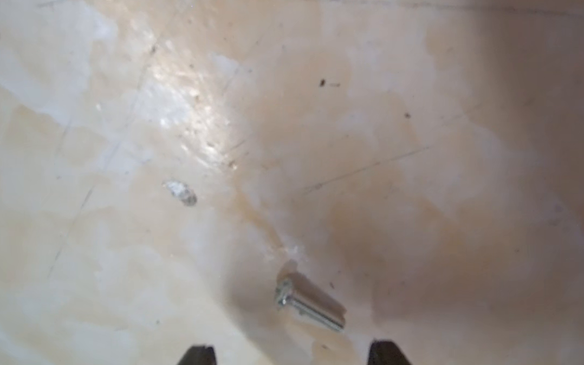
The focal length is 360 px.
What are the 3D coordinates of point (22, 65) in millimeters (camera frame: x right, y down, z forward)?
(-64, -26, 85)

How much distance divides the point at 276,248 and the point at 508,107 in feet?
0.216

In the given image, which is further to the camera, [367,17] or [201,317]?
[201,317]

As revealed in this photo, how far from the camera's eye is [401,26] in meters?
0.077

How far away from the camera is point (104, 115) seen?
8.9cm

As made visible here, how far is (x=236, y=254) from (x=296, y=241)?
0.018 m

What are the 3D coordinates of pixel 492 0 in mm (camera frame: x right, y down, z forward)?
(41, -35, 74)

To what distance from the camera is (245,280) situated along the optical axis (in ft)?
0.354

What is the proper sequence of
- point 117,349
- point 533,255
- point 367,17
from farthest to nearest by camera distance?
1. point 117,349
2. point 533,255
3. point 367,17

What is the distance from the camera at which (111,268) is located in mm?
109

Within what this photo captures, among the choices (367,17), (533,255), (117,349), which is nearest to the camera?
(367,17)

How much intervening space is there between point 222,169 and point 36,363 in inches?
3.99

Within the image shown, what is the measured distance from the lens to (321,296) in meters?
0.109

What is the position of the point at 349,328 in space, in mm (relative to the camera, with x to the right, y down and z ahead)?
(18, 41, 113)

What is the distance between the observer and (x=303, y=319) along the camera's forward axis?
0.113 meters

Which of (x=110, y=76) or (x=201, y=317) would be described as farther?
(x=201, y=317)

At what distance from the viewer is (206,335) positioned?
0.118 metres

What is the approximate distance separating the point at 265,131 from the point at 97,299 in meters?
0.075

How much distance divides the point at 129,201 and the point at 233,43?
0.050m

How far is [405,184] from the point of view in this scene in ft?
0.303

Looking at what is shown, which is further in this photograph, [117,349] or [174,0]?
[117,349]

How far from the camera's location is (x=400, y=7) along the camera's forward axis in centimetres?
7.5

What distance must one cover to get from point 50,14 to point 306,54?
0.191 feet
